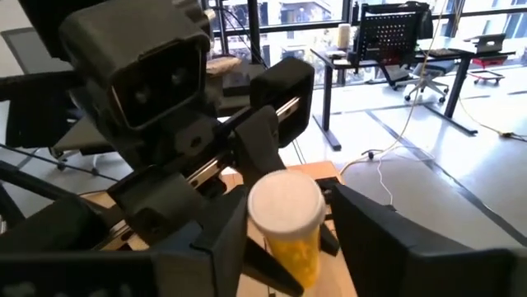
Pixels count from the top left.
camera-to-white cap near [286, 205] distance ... 9.6 centimeters.
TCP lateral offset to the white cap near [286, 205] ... 0.4 centimeters to the left.
